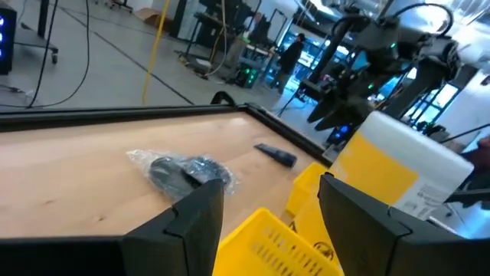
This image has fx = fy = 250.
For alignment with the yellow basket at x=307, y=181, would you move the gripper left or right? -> Right.
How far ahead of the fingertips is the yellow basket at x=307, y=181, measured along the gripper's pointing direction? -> 0.306 meters.
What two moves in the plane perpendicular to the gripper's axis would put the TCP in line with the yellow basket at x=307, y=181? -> Right by 0.099 meters; down by 0.169 meters.
